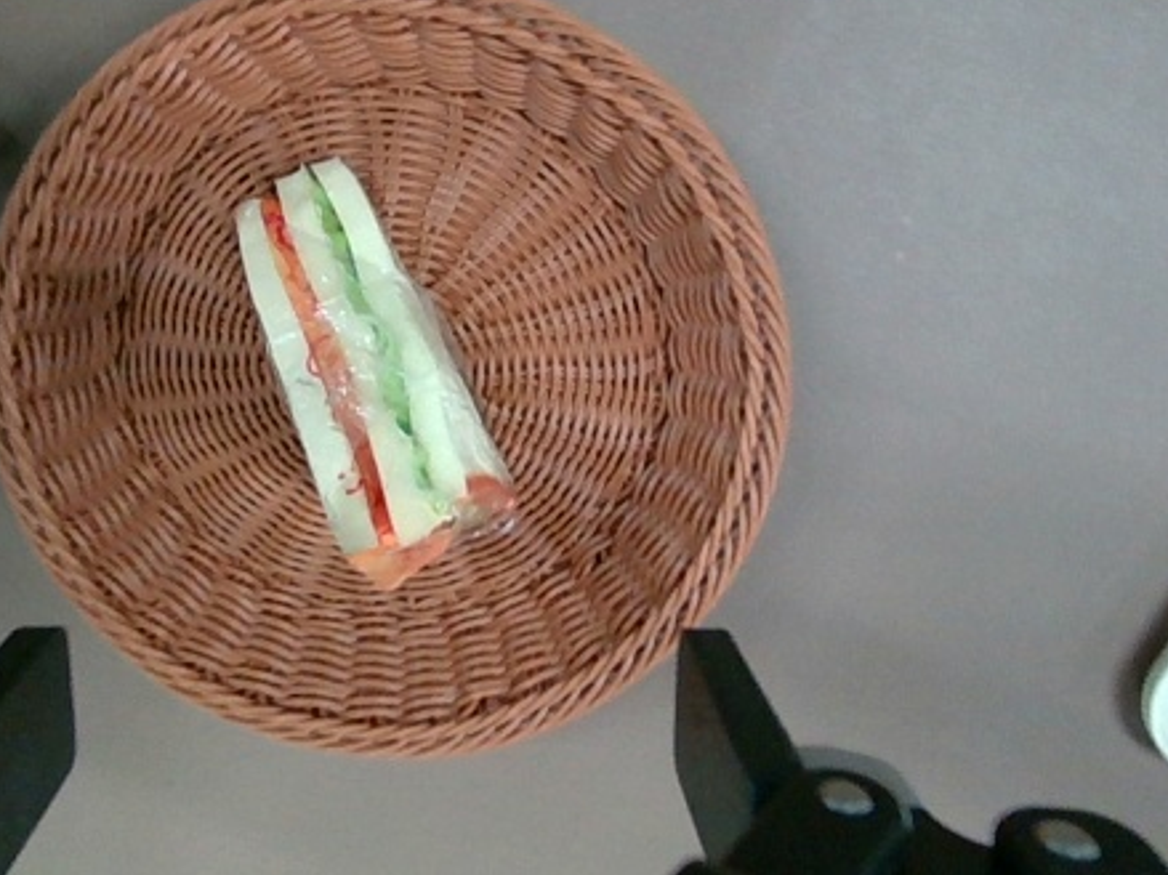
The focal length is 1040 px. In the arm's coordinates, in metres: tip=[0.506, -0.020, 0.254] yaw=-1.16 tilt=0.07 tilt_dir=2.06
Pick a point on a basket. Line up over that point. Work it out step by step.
Basket: pixel (629, 195)
Where the gripper would land: (455, 389)
Gap right in the image ≈ 0.060 m
Gap up in the image ≈ 0.057 m
Image right, in the arm's axes = (cos(yaw), sin(yaw)) = (cos(-1.16), sin(-1.16)) = (0.399, -0.917)
Image up, in the arm's axes = (-sin(yaw), cos(yaw)) = (0.917, 0.399)
Move = gap right * image right + gap up * image up = 0.060 * (0.399, -0.917) + 0.057 * (0.917, 0.399) = (0.076, -0.032) m
Goal = tip + move = (0.506, -0.020) + (0.076, -0.032) = (0.582, -0.052) m
Length of the move = sqrt(0.076^2 + (-0.032)^2) = 0.082 m
Lined up already (within 0.02 m)? 0.082 >= 0.02, so no
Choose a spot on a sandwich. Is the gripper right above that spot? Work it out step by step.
Sandwich: pixel (365, 371)
Where the gripper would land: (455, 389)
Gap right in the image ≈ -0.028 m
Gap up in the image ≈ 0.006 m
Image right, in the arm's axes = (cos(yaw), sin(yaw)) = (cos(-1.16), sin(-1.16)) = (0.399, -0.917)
Image up, in the arm's axes = (-sin(yaw), cos(yaw)) = (0.917, 0.399)
Move = gap right * image right + gap up * image up = -0.028 * (0.399, -0.917) + 0.006 * (0.917, 0.399) = (-0.006, 0.028) m
Goal = tip + move = (0.506, -0.020) + (-0.006, 0.028) = (0.500, 0.008) m
Length of the move = sqrt((-0.006)^2 + 0.028^2) = 0.029 m
Lined up (within 0.02 m)? 0.029 >= 0.02, so no
